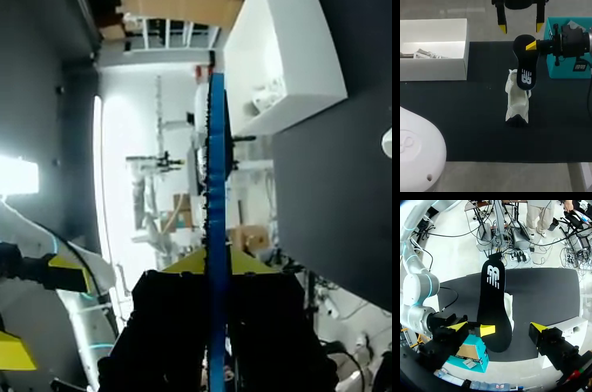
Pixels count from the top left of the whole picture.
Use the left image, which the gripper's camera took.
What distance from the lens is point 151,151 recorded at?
4.478 m

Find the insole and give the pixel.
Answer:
[215, 175]

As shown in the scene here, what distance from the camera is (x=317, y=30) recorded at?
0.368m

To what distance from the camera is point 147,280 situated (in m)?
0.071

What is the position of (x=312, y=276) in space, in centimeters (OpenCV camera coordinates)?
(92.4, 68.7, 179.7)

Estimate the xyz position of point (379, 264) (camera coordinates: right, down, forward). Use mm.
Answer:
(321, 138, 345)

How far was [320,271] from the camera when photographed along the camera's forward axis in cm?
55.5

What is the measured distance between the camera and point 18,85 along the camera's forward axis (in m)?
2.658

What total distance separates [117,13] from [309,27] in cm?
455.0

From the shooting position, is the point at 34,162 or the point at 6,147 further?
the point at 6,147

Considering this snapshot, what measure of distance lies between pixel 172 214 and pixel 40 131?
8.939ft

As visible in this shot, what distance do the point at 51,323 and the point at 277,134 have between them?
438.0 centimetres

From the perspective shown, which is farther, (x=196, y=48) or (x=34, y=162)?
(x=196, y=48)

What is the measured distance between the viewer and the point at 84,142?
4.447 metres

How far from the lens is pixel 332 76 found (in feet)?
1.228

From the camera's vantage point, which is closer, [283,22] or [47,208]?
[283,22]

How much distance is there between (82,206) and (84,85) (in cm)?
242.2

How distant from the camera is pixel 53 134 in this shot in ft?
13.013
